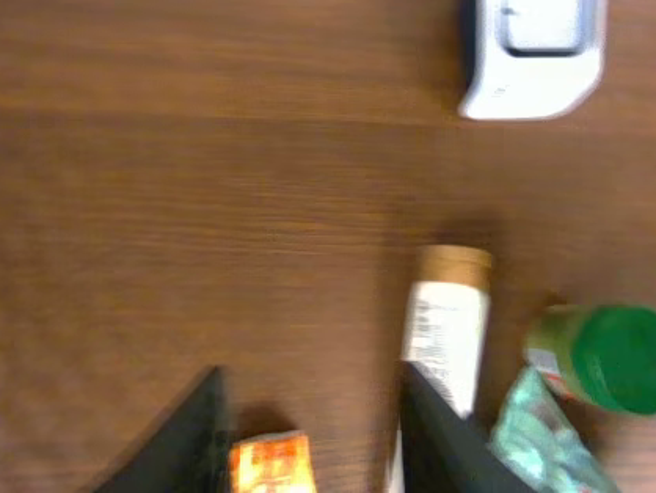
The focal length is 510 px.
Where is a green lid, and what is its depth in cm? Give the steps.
Location: (631, 352)
Edge pixels: (630, 306), (630, 412)
Span in the image = 412 − 306 = 106 px
Actual span ≈ 6.3 cm
Distance = focal length × actual span ÷ span in the image = 510 × 6.3 ÷ 106 = 30.3 cm
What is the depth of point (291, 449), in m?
0.329
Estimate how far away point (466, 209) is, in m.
0.407
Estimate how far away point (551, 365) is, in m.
0.349
